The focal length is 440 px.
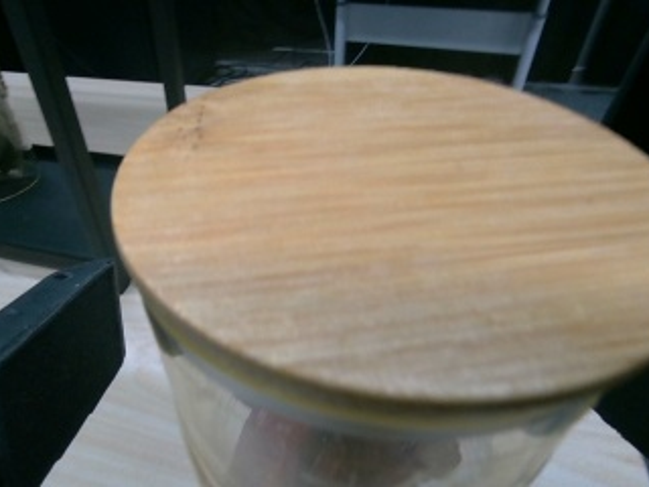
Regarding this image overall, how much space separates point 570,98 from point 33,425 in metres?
2.44

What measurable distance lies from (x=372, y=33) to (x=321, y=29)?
302 millimetres

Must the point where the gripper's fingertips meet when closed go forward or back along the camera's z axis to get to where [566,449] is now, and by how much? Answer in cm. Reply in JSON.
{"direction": "forward", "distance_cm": 7.6}

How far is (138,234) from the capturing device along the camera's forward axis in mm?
45

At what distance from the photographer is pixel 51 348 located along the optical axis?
0.06 meters

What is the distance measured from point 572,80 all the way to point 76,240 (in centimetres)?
243.4

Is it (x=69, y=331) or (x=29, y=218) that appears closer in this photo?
(x=69, y=331)

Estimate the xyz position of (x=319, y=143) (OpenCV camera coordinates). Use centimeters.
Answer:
(-0.1, -1.6, 7.0)

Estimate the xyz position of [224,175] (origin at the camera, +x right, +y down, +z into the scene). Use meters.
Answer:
(-0.014, -0.010, 0.062)

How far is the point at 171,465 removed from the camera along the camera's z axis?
17.5 cm

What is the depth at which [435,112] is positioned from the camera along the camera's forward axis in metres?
0.08

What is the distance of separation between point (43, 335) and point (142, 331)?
17.7 cm

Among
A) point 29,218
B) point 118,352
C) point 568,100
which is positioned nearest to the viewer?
point 118,352

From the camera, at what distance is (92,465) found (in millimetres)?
174

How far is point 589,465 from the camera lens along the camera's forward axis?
185mm

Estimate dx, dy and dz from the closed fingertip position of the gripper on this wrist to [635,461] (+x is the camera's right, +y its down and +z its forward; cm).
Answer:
(12.5, 8.2, 7.4)

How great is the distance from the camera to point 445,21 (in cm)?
179.6

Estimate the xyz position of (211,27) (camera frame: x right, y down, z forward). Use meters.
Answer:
(-0.558, -1.071, 2.140)

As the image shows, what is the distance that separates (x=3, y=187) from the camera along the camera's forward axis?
0.932 feet

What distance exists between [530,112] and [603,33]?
8.050 feet

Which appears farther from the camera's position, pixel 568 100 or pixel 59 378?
pixel 568 100

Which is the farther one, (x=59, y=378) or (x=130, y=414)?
(x=130, y=414)

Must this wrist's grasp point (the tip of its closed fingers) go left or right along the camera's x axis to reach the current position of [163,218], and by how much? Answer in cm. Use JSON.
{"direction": "left", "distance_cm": 1.9}

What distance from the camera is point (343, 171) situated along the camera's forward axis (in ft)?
0.21

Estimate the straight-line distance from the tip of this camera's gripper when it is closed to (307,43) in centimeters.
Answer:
221.7

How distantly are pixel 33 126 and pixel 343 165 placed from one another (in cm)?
45.0

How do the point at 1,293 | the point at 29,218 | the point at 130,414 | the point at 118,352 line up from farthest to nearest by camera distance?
the point at 29,218 → the point at 1,293 → the point at 130,414 → the point at 118,352
